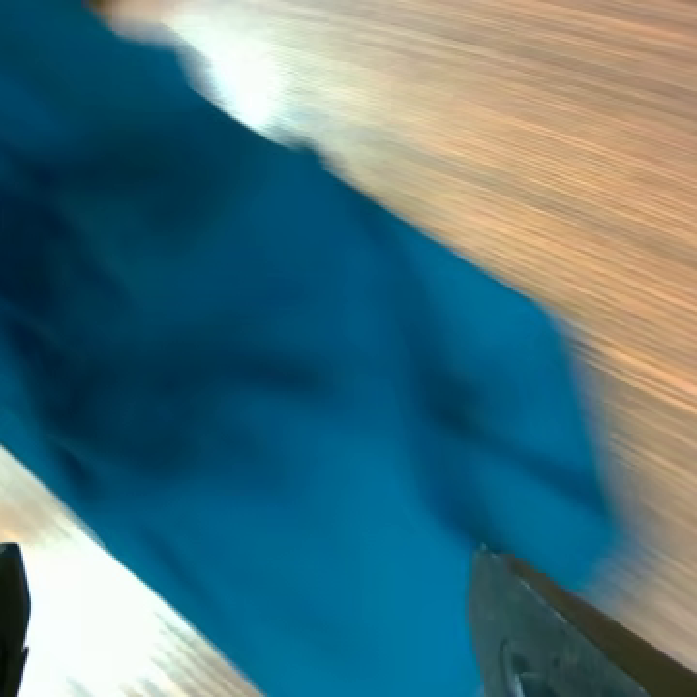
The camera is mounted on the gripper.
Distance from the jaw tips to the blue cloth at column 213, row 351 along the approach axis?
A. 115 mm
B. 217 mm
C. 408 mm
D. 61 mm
B.

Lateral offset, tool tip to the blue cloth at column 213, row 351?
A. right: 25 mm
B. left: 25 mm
B.

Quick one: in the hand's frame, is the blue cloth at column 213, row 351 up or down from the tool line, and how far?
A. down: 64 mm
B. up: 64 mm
A.

